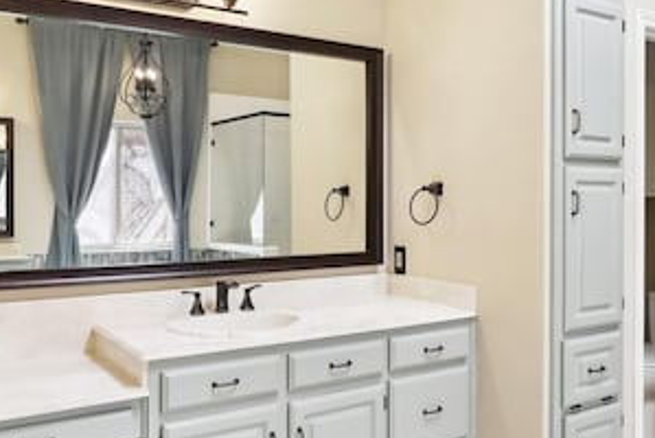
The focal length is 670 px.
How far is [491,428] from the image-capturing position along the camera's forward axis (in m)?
2.69

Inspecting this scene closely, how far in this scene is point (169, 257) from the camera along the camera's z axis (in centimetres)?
257

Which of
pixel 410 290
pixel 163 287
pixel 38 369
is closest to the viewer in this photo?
pixel 38 369

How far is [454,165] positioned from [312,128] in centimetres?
63

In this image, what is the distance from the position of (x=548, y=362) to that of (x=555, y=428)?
0.25 m

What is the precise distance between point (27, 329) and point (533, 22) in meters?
2.10

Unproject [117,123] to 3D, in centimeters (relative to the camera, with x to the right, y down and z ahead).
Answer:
(-79, -35, 246)

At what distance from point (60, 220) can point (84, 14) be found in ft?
2.42

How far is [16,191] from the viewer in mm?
2267

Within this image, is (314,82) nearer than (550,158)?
No

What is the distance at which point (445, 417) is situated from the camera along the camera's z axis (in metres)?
2.65

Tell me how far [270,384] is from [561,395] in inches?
43.5

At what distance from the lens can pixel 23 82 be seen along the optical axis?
2264mm

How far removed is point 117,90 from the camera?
2.45 m

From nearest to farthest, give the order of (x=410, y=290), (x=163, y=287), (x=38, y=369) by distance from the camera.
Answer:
(x=38, y=369), (x=163, y=287), (x=410, y=290)

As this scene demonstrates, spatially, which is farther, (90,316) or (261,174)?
(261,174)

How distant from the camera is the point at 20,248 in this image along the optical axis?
227 cm

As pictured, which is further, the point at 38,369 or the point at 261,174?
the point at 261,174

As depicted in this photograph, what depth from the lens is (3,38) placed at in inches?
87.3

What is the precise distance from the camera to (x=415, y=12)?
301 centimetres

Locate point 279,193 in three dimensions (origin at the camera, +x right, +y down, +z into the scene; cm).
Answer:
(-21, -11, 287)

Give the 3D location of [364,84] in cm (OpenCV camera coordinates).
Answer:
(16, -62, 308)

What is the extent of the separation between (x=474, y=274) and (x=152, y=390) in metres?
1.39
